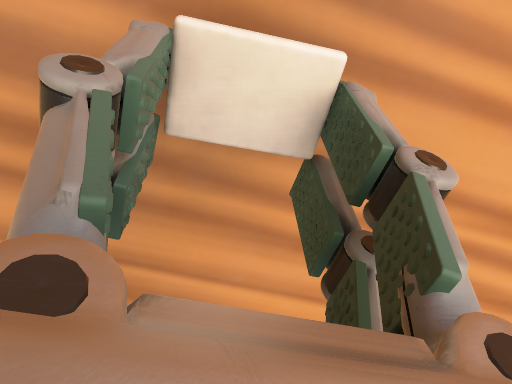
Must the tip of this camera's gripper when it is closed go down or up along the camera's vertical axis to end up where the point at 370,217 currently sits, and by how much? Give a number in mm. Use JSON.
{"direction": "down", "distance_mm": 23}

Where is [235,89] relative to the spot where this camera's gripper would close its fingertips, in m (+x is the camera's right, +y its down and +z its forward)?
(-0.002, -0.018, -0.001)

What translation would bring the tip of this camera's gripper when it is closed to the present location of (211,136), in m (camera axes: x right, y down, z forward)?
(-0.011, -0.004, 0.008)

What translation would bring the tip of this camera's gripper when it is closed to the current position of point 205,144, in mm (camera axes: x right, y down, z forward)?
(-21, -9, 72)

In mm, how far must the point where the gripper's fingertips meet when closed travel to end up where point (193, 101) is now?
21

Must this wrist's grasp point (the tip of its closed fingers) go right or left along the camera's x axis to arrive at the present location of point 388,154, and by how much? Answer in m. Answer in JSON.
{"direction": "right", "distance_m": 0.039}

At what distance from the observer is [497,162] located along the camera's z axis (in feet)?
0.70

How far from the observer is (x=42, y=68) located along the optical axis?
7.4 centimetres

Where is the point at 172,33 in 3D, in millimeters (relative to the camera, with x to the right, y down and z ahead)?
(-25, -48, 118)

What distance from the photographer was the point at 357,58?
0.18m

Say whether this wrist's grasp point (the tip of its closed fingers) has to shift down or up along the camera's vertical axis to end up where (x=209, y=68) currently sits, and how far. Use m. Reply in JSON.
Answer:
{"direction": "up", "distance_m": 0.023}

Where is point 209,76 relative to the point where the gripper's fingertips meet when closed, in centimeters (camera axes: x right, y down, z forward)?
(-1.0, -2.1, -0.4)

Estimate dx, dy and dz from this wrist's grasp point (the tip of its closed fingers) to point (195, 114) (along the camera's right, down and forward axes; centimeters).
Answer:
(-1.5, -1.0, 0.3)

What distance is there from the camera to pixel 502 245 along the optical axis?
0.25 meters

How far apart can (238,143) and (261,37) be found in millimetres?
37

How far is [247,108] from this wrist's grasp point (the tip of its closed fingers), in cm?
1.3

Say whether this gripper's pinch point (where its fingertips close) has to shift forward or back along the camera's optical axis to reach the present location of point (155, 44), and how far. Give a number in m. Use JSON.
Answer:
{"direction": "back", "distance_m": 0.024}

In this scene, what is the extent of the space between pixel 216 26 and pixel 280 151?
0.05 meters

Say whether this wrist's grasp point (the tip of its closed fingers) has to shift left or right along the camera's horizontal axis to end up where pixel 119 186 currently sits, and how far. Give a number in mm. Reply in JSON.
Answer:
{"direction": "left", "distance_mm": 31}

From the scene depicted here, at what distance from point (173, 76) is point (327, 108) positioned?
0.171 feet
